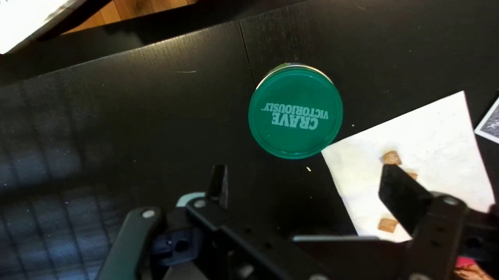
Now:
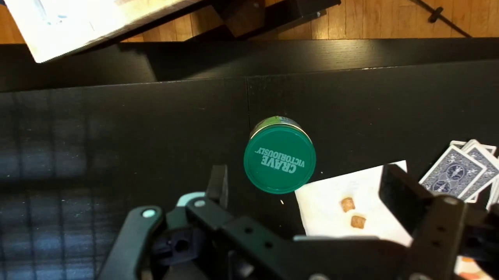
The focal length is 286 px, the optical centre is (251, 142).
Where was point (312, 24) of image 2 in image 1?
out of view
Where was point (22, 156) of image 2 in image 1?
[13, 161]
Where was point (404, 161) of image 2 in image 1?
[461, 93]
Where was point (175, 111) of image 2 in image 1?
[162, 80]
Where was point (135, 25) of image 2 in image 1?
out of view
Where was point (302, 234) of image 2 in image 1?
[339, 203]
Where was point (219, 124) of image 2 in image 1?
[216, 87]
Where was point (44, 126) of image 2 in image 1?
[26, 124]
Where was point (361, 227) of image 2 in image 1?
hidden
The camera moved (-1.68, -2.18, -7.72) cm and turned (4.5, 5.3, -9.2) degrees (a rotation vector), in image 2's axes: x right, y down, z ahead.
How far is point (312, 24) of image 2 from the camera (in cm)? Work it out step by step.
Match in image 1: out of view, so can't triangulate
Depth by eye ~ 110.4 cm
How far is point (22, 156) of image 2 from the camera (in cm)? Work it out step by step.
Match in image 1: (13, 161)
Lens distortion: small
With the camera's turn undone = (13, 161) rotated by (-4.5, -5.3, 9.2) degrees = (-38, 142)
Parallax in x = -38 - 22 = -60 px
Pixels from centre = -38 - 251 = -289 px
Depth = (focal length * move right - pixels from centre * move ahead) / parallax = (286 * (-1.68) - (-289) * (-7.72)) / (-60) = (-480.48 - 2231.08) / (-60) = -2711.56 / (-60) = 45.2 cm
